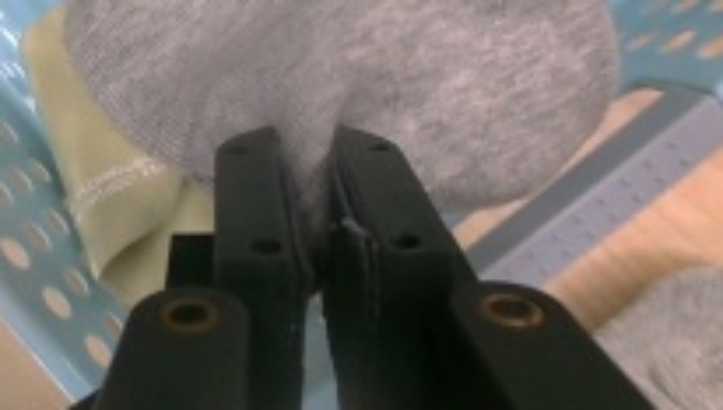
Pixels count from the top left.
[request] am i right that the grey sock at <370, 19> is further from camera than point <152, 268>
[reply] no
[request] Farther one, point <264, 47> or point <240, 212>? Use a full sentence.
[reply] As for point <264, 47> and point <240, 212>, the farther away is point <264, 47>.
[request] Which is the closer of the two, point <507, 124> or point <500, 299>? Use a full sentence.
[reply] The nearer to the camera, of point <507, 124> and point <500, 299>, is point <500, 299>.
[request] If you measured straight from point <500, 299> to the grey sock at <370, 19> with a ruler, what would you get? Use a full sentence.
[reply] The straight-line distance between point <500, 299> and the grey sock at <370, 19> is 5.1 cm.
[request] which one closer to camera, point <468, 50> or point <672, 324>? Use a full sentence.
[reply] Between point <468, 50> and point <672, 324>, the lens is nearest to point <468, 50>.
